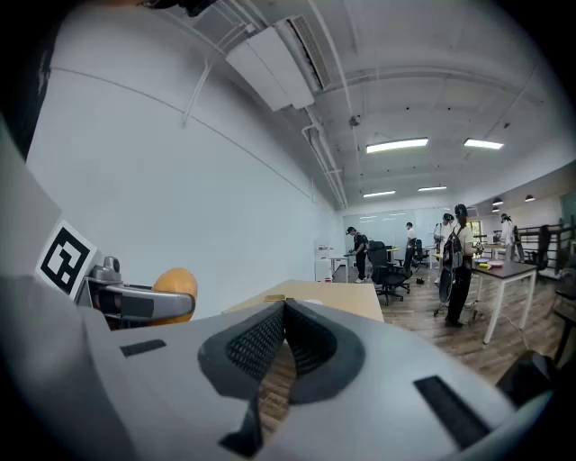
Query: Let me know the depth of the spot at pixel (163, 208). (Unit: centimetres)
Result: ~54.7 cm
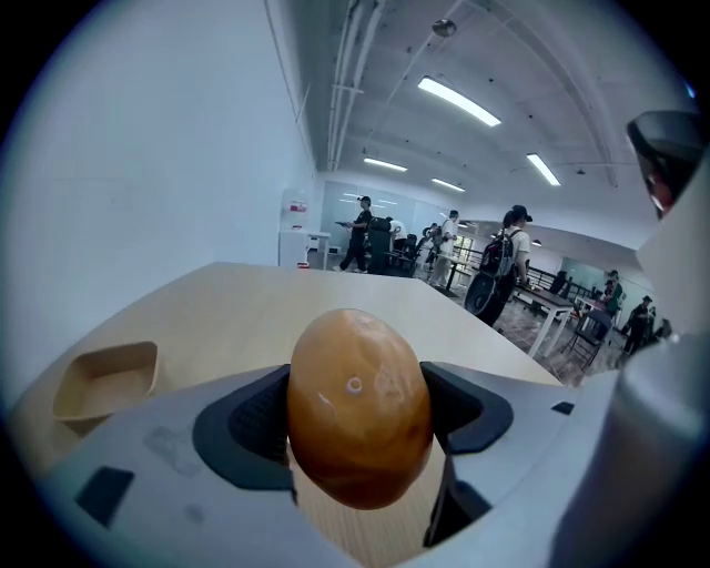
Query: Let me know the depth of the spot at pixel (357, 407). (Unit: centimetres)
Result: ~7.2 cm
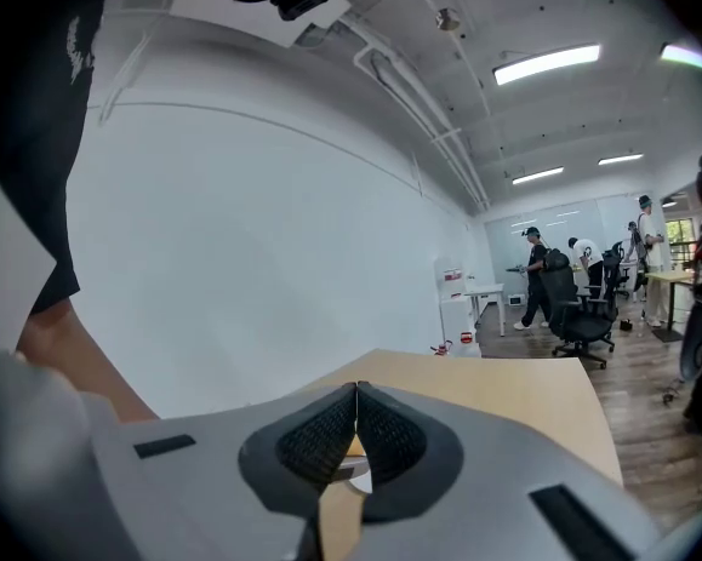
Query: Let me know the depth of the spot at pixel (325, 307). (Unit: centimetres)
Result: ~86.0 cm
